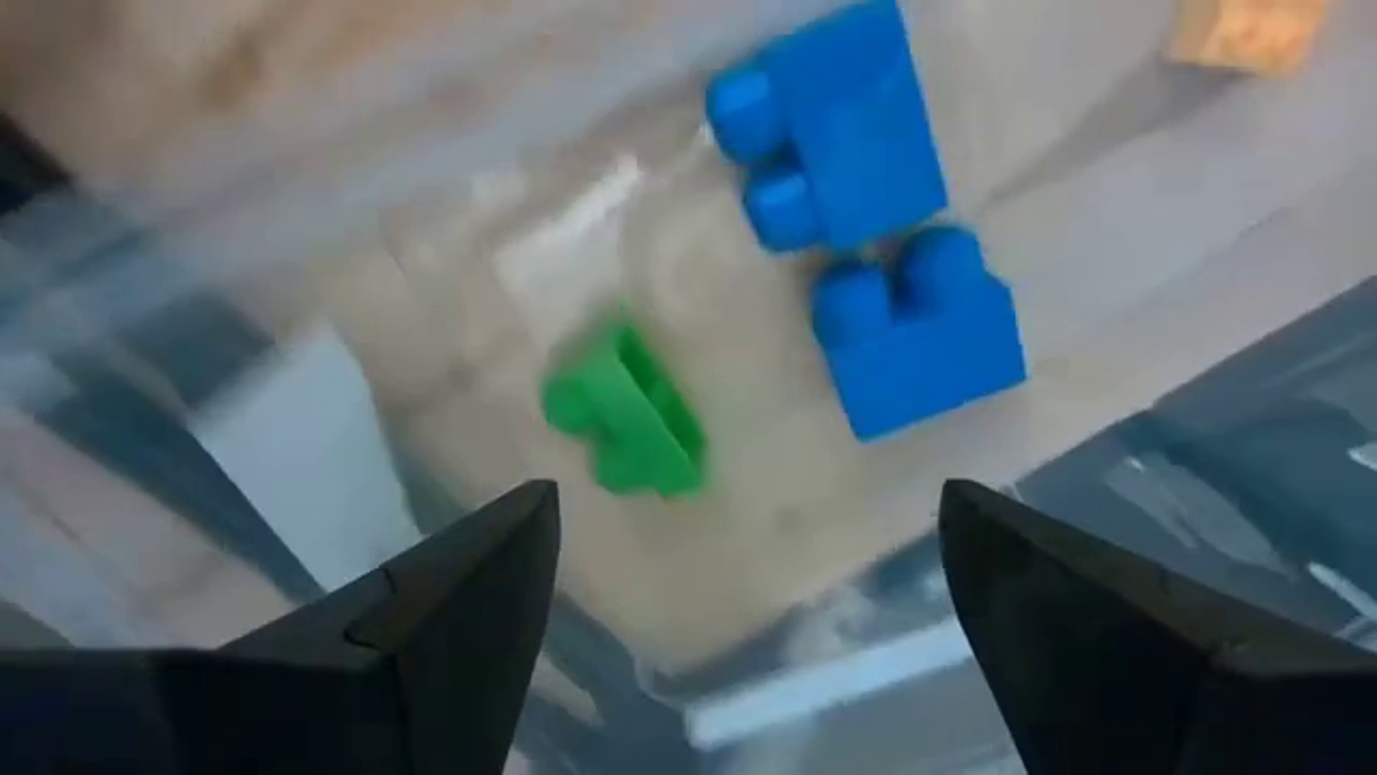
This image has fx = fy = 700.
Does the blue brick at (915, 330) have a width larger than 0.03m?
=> yes
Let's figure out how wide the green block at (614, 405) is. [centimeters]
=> approx. 3.9cm
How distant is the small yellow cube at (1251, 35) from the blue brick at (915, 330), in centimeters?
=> approx. 13.0cm
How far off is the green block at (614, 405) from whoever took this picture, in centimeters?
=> approx. 23.7cm
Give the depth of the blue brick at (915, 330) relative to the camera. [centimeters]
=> approx. 23.9cm
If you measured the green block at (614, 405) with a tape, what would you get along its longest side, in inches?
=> approx. 2.5in
